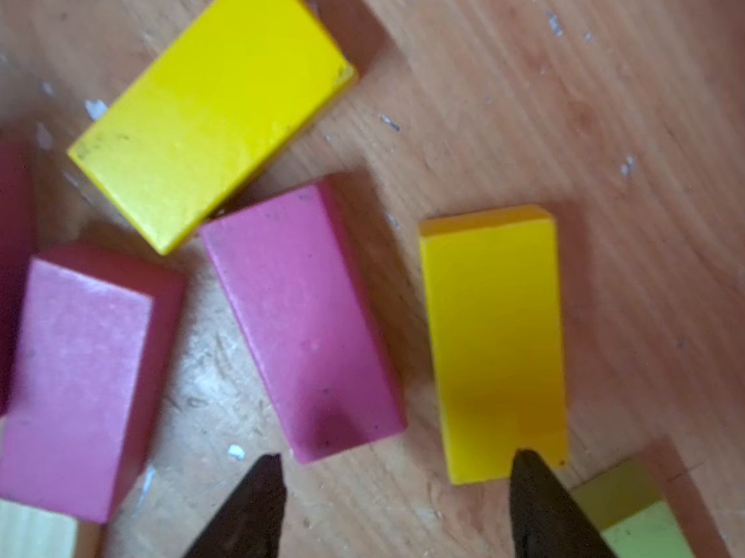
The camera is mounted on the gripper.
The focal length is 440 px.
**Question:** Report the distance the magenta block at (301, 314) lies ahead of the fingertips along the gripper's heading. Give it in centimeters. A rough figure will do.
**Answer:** About 2cm, forward only.

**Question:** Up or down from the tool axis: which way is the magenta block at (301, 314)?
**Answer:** You'd move up.

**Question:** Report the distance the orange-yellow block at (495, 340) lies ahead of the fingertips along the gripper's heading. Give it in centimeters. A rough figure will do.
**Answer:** About 2cm, forward only.

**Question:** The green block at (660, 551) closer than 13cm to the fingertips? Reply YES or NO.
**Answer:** YES.

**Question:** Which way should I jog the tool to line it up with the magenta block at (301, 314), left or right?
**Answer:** The magenta block at (301, 314)? left.

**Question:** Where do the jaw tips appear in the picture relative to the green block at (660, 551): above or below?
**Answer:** In the picture, the jaw tips are above the green block at (660, 551).

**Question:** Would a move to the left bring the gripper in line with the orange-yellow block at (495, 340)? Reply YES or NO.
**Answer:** NO.

